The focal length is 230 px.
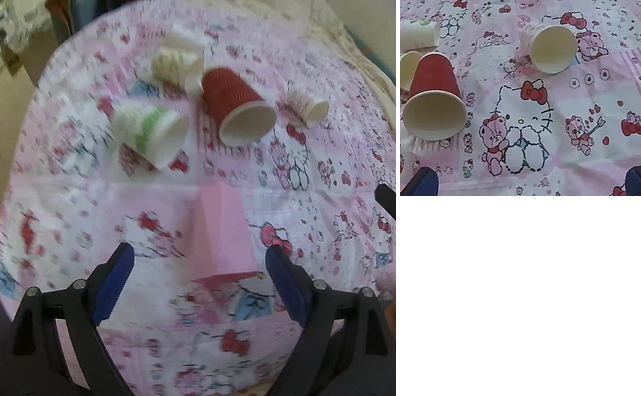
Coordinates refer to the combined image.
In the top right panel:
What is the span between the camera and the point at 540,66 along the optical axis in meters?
0.306

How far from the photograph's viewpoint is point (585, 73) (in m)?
0.305

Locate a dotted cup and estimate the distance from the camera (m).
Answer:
(400, 70), 0.336 m

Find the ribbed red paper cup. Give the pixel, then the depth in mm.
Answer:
(433, 95), 255 mm

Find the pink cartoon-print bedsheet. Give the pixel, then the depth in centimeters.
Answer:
[614, 117], 25.5 centimeters

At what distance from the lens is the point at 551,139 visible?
0.878 ft

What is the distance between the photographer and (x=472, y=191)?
24.8cm

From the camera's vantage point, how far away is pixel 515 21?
42.1cm

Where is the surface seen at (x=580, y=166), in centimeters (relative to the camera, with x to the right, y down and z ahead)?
(6.5, 7.6, 23.6)

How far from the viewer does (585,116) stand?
26.9 cm

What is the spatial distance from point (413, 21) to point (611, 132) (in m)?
0.424

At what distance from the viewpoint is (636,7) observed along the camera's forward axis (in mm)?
355

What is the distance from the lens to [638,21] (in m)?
0.331

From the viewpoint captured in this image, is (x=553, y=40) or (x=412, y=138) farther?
(x=412, y=138)

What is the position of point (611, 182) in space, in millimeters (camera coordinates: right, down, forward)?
(96, 88, 213)

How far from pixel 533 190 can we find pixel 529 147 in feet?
0.179

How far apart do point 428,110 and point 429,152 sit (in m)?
0.066

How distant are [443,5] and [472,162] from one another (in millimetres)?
438

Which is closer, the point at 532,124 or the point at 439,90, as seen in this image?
the point at 439,90

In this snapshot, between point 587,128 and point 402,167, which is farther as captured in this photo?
point 402,167
